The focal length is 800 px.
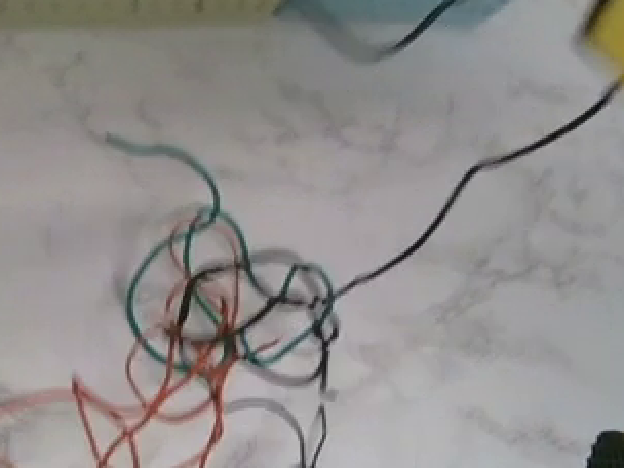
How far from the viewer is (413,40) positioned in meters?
0.587

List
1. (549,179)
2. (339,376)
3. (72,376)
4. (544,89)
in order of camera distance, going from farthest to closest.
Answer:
1. (544,89)
2. (549,179)
3. (339,376)
4. (72,376)

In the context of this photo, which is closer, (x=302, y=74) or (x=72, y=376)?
(x=72, y=376)

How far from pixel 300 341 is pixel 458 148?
0.206 metres

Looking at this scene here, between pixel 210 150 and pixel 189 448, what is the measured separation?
0.165m

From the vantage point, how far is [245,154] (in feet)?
1.500

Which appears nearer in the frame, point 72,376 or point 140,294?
point 72,376

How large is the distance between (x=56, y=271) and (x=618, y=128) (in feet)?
1.617

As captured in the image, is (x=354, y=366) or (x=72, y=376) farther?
(x=354, y=366)

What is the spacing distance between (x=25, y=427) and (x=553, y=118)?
18.31 inches

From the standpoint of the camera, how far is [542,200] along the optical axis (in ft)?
1.934

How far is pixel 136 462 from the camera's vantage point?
35.0cm

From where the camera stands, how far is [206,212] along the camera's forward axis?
42.6 cm

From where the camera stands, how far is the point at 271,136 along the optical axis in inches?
18.65

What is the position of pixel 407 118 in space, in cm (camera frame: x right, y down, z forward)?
(6.1, -7.7, 54.7)

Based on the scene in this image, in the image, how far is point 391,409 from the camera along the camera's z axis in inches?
17.35

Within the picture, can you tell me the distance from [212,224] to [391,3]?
8.44 inches

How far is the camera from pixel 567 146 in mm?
633

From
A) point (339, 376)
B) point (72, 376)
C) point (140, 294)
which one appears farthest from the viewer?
point (339, 376)

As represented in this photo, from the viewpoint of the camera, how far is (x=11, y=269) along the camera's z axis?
1.154 feet

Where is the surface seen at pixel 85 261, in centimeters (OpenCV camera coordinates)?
(-10.9, 1.3, 37.4)

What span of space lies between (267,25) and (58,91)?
160 mm

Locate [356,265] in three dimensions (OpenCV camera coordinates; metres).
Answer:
(0.024, 0.018, 0.468)
